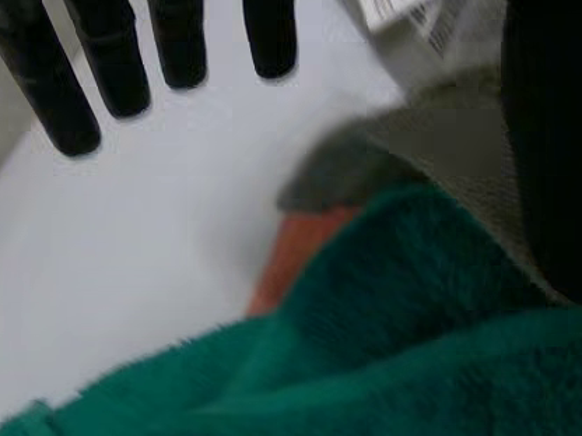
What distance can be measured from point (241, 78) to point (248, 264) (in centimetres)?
13.7

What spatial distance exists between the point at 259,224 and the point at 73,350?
0.489ft

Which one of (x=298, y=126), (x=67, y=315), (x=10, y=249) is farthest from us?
(x=10, y=249)

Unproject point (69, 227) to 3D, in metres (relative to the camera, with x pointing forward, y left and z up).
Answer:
(0.401, 0.164, -0.007)

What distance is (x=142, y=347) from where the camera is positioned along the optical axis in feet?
0.887

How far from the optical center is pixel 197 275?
265 mm

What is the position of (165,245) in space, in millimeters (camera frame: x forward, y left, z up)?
(298, 68, -15)

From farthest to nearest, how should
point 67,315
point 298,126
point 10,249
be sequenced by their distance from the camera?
point 10,249 > point 67,315 > point 298,126

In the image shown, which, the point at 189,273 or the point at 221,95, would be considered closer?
the point at 189,273

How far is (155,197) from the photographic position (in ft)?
1.091

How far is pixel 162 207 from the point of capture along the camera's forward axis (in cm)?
32.1

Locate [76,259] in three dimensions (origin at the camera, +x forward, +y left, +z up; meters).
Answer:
(0.367, 0.146, -0.028)

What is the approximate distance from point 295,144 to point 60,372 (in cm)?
19.1

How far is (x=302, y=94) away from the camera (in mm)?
282

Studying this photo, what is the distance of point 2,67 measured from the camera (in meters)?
0.573

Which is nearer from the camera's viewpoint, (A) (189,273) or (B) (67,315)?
(A) (189,273)

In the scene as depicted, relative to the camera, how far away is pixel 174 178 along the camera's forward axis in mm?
330

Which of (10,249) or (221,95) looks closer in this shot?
(221,95)

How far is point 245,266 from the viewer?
0.801 ft

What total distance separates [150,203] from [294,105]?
0.112m

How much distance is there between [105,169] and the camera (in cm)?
40.8

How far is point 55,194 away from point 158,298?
0.226m
